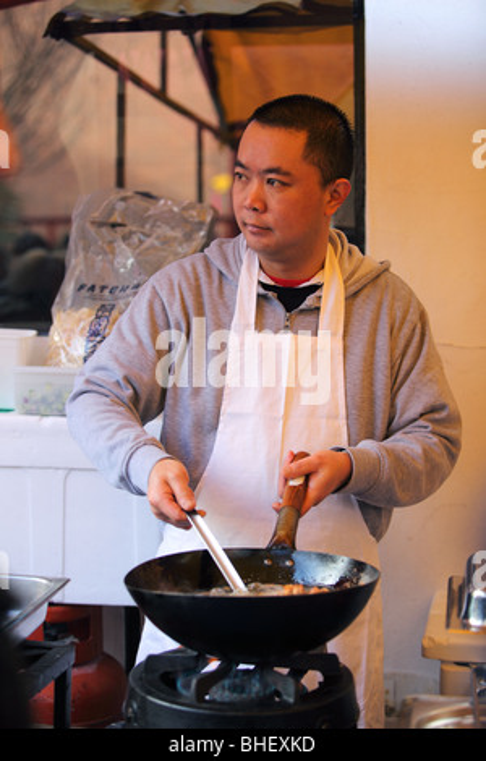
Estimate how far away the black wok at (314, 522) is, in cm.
120.1
